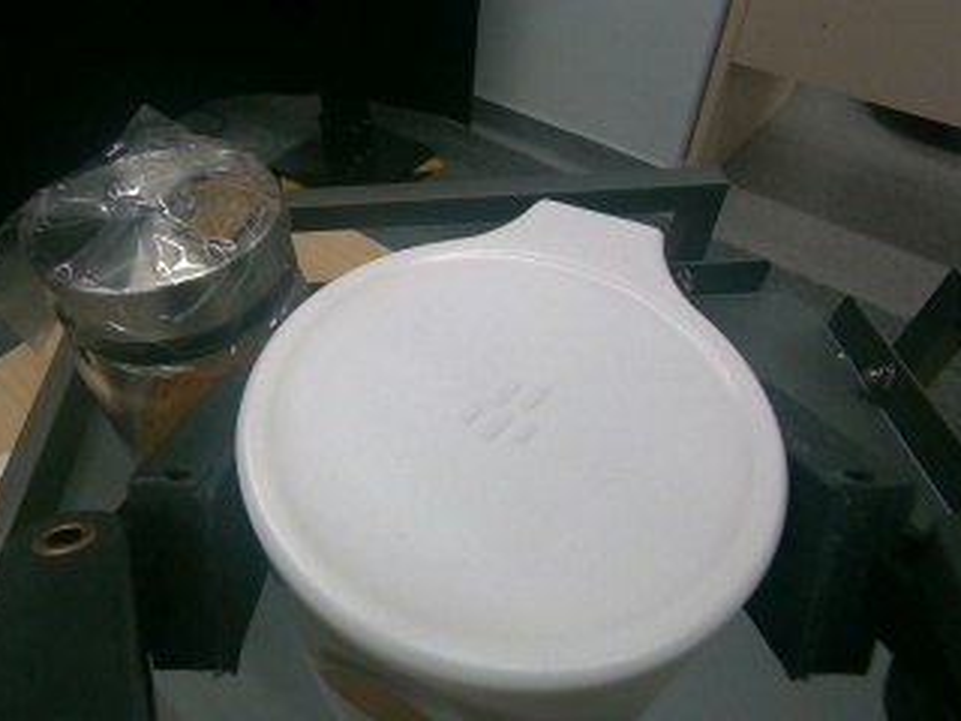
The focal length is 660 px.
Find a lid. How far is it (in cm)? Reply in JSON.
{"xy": [512, 452], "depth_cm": 7.4}
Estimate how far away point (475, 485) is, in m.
0.07
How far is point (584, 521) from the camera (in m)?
0.07
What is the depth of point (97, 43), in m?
1.38
